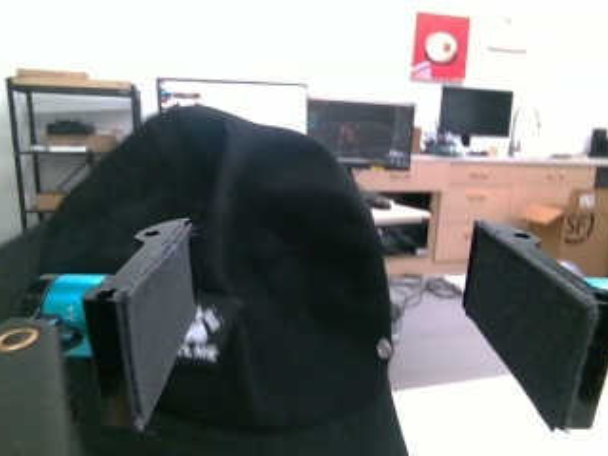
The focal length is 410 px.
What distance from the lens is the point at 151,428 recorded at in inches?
6.51

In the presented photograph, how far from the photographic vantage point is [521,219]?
9.715 feet

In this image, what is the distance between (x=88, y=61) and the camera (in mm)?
2593

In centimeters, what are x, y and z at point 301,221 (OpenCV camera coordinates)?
(-0.2, -0.3, 21.0)

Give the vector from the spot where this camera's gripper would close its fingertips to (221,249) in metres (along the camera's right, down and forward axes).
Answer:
(-0.045, 0.004, 0.076)

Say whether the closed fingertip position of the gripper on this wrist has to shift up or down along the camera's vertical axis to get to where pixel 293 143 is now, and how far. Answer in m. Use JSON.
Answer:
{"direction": "up", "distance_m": 0.051}

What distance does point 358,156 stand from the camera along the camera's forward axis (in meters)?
1.93

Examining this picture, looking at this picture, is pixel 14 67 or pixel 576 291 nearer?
pixel 576 291

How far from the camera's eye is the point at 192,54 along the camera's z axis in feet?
8.97

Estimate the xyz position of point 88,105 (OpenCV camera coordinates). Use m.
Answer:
(-1.441, -0.819, 2.681)

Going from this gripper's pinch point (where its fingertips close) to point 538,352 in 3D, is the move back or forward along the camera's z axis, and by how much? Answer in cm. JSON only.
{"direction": "back", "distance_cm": 3.3}

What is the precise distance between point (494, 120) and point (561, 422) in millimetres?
3565

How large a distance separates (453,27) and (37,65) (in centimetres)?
293.6

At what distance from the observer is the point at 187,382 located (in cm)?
16.9

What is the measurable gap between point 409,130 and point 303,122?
52.8 cm

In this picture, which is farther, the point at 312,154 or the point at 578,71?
the point at 578,71

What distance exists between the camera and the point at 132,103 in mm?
2588

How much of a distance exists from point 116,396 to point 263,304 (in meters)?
0.12

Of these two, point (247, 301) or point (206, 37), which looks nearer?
point (247, 301)

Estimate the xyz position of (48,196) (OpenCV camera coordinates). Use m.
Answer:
(-1.635, -0.200, 2.558)

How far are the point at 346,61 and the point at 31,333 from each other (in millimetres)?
3193

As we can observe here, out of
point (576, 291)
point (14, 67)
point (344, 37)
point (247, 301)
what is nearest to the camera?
point (576, 291)

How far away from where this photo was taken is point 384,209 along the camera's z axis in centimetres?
172.2

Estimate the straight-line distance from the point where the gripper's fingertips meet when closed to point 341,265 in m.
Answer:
0.10

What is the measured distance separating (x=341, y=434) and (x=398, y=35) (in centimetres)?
329.1

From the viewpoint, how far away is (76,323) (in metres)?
0.07

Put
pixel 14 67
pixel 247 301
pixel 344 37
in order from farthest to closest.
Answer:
pixel 344 37 → pixel 14 67 → pixel 247 301
